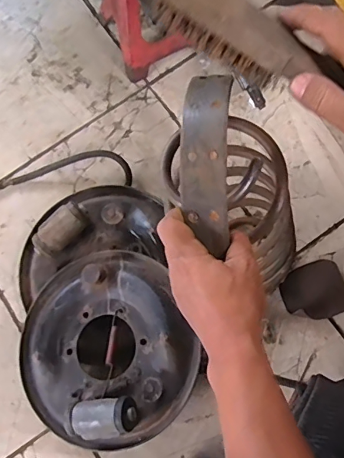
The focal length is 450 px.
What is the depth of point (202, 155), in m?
0.369
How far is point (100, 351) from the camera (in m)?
0.599
